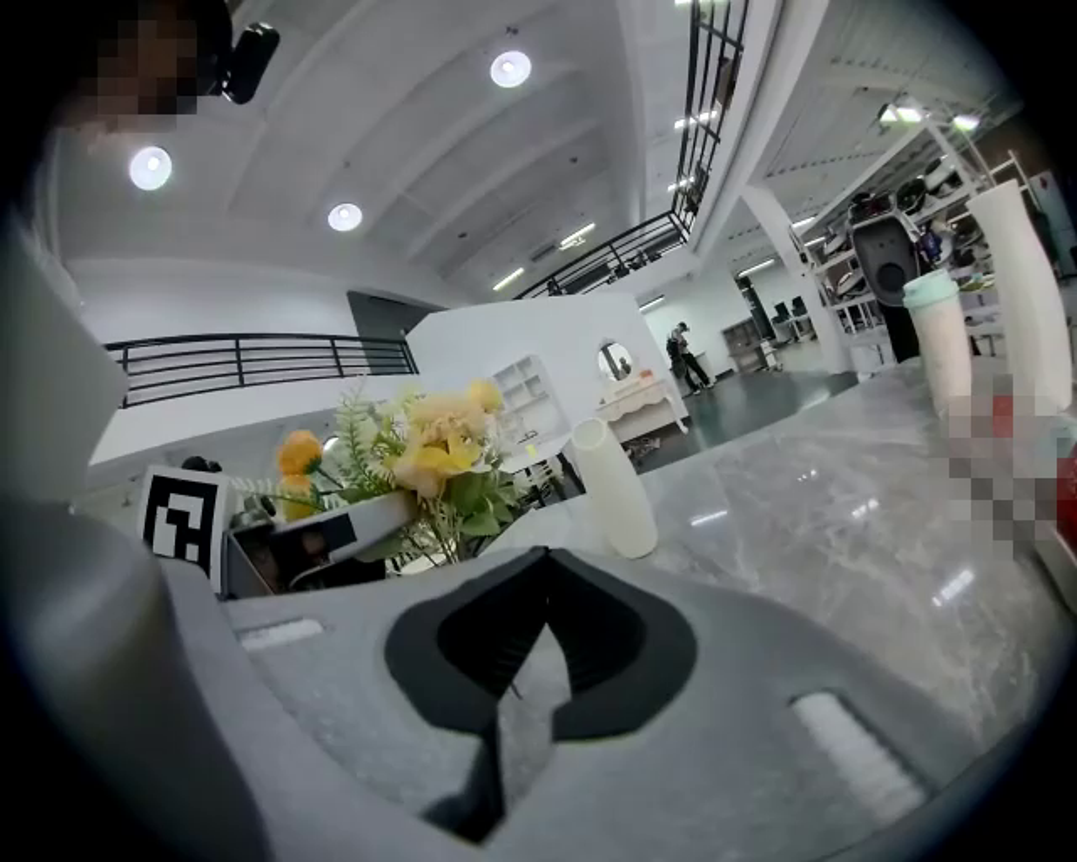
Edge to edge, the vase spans seventy-three millimetres.
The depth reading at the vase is three hundred thirty-two millimetres.
